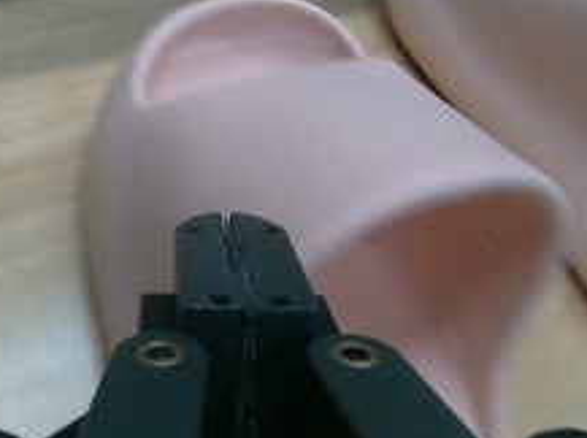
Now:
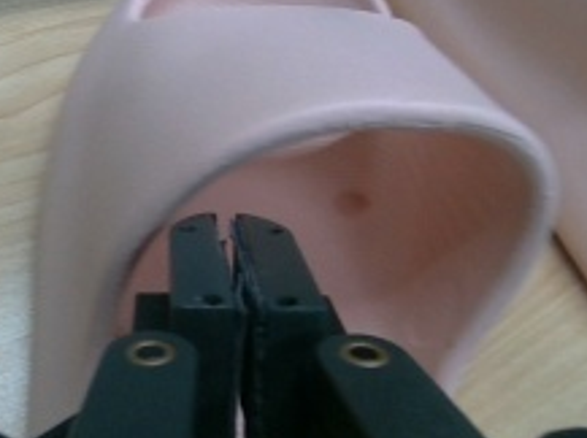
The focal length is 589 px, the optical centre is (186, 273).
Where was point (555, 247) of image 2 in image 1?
[572, 279]
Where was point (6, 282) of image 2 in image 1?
[61, 314]
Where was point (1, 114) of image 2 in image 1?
[54, 161]
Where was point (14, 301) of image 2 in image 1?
[68, 331]
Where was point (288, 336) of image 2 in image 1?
on the gripper
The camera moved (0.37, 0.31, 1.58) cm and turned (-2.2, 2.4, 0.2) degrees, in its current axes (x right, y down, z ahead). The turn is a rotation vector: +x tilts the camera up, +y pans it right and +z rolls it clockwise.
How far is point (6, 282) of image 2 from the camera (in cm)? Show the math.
In image 1: (61, 314)
Lens distortion: small
With the camera's turn undone = (61, 314) rotated by (2.2, -2.4, -0.2) degrees = (35, 292)
Parallax in x = 35 - 6 = 29 px
Pixels from centre = 35 - 186 = -151 px
Depth = (focal length · move right - pixels from centre · move ahead) / parallax = (589 · 0.37 - (-151) · 1.58) / 29 = (217.93 - (-238.58)) / 29 = 456.51 / 29 = 15.7 cm
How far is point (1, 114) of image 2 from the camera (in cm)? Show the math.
In image 1: (54, 161)
Lens distortion: small
With the camera's turn undone = (54, 161) rotated by (2.2, -2.4, -0.2) degrees = (26, 137)
Parallax in x = 26 - 1 = 25 px
Pixels from centre = 26 - 186 = -160 px
Depth = (focal length · move right - pixels from centre · move ahead) / parallax = (589 · 0.37 - (-160) · 1.58) / 25 = (217.93 - (-252.8)) / 25 = 470.73 / 25 = 18.8 cm
